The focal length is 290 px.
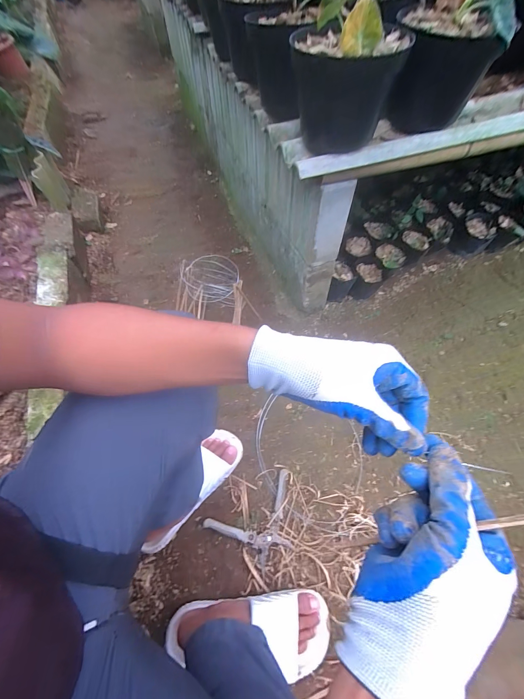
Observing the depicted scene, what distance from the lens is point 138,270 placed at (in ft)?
3.273

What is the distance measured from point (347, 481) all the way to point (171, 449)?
1.460 ft

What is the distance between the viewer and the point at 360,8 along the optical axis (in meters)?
0.358

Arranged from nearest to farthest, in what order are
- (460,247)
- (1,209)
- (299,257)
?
(299,257), (460,247), (1,209)

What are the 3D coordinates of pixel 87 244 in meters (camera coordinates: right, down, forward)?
(-0.620, -0.371, 1.042)

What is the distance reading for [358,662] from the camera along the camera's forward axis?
17.3 centimetres

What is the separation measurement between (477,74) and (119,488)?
0.780m

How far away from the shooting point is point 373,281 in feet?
2.729

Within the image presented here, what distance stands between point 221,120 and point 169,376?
3.306ft

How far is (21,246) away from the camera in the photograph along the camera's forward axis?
0.935m

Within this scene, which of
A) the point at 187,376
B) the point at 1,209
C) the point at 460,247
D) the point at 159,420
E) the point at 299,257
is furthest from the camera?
the point at 1,209

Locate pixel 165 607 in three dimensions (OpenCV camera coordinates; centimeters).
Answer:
(-18.6, 49.8, 56.7)

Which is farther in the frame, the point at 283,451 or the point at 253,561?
the point at 283,451

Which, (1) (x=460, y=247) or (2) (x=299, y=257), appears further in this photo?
(1) (x=460, y=247)

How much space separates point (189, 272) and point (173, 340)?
20.42 inches

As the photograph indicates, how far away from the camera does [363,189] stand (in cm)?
90.4

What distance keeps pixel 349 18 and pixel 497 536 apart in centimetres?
56.7

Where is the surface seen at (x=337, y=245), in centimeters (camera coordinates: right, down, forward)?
(16.6, -23.0, 65.0)

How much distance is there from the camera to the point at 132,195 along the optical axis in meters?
1.182

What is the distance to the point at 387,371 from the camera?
24.1 centimetres

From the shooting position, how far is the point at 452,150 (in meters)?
0.524

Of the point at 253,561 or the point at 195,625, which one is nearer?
the point at 195,625

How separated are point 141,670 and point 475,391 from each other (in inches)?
32.42
